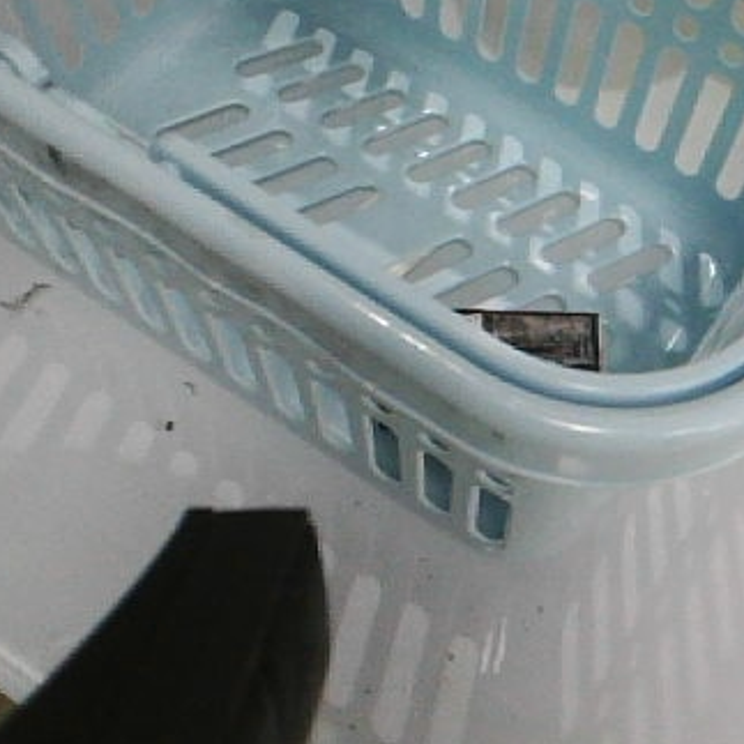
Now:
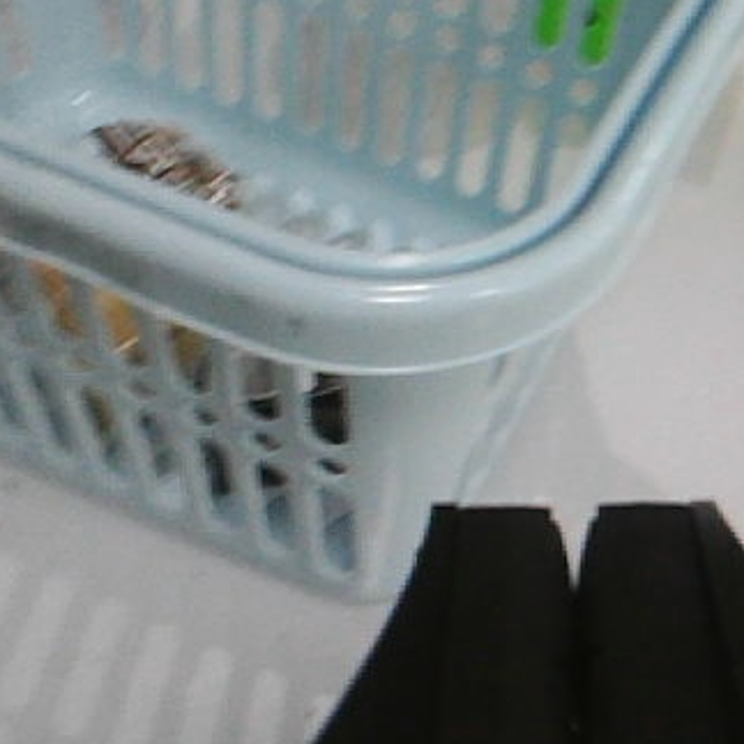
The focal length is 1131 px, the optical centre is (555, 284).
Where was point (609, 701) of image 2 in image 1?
on the gripper
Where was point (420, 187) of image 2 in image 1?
[593, 132]
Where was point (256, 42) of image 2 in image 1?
out of view
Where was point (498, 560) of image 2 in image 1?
on the gripper
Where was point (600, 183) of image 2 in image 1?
out of view
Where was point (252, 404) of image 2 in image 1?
hidden
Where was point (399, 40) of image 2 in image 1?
out of view
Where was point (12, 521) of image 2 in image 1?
[183, 426]
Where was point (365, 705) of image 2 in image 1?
on the gripper
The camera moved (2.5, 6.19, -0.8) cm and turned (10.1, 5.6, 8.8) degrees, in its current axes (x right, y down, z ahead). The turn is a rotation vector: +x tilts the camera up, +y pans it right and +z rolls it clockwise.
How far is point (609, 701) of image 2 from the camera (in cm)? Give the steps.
Match in image 1: it moves with the camera, so can't triangulate
Depth: about 8.5 cm
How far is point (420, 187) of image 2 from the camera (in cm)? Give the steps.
Match in image 1: (593, 132)
Lens distortion: small
With the camera's turn undone = (593, 132) rotated by (-10.1, -5.6, -8.8) degrees = (474, 336)
Parallax in y = 336 - 187 = 149 px
Pixels from centre = 336 - 284 = 52 px
Depth = (focal length * move down - pixels from centre * move ahead) / parallax = (1131 * 6.19 - 52 * (-0.8)) / 149 = (7000.89 - (-41.6)) / 149 = 7042.49 / 149 = 47.3 cm
